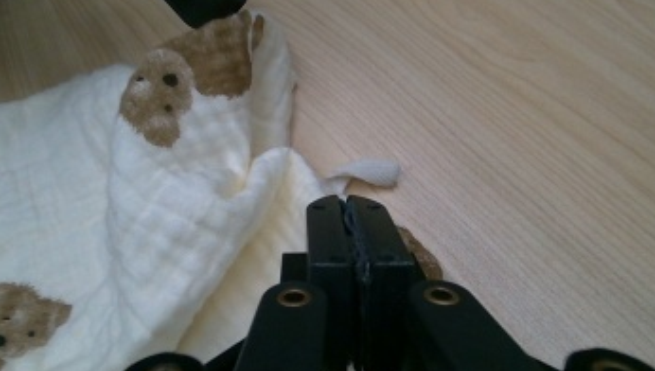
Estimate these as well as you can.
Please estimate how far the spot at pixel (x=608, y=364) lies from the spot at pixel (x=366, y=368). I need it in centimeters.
3.8 centimetres
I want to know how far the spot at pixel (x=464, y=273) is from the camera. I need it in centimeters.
14.6 centimetres
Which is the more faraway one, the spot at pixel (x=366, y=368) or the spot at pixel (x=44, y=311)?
the spot at pixel (x=44, y=311)
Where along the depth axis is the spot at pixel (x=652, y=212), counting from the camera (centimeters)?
15.3 centimetres
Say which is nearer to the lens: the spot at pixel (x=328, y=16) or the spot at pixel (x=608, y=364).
the spot at pixel (x=608, y=364)
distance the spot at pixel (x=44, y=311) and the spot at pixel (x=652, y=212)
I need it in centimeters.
22.8 centimetres
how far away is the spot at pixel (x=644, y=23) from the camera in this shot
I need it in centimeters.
20.2 centimetres
